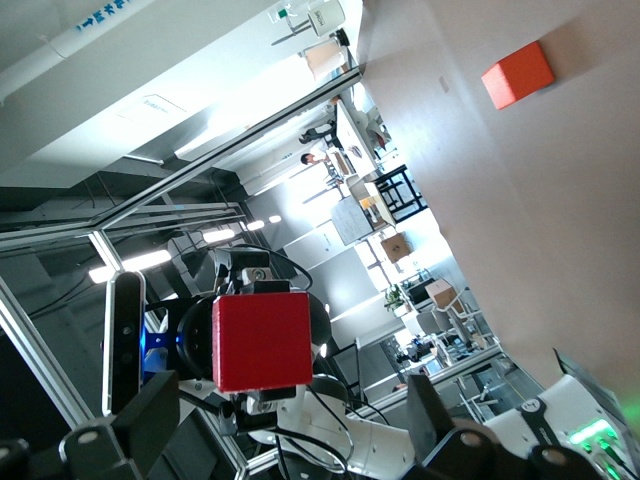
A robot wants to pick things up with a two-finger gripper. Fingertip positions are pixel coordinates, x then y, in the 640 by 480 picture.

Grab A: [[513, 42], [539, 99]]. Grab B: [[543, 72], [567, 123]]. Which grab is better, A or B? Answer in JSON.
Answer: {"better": "A", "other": "misses"}

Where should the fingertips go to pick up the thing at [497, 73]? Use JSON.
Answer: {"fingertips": [[508, 48], [534, 102]]}

